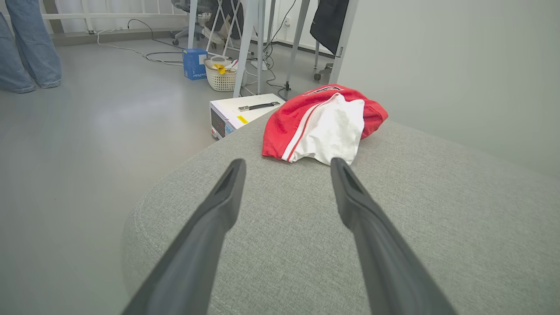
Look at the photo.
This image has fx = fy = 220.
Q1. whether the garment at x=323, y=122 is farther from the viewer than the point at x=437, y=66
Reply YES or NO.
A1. NO

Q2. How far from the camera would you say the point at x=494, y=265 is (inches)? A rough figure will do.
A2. 8

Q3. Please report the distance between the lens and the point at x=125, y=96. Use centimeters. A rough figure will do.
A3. 121

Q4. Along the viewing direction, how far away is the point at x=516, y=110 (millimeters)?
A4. 503

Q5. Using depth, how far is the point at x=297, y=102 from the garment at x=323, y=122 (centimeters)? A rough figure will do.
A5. 6

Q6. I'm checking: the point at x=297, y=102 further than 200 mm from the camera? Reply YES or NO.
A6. YES

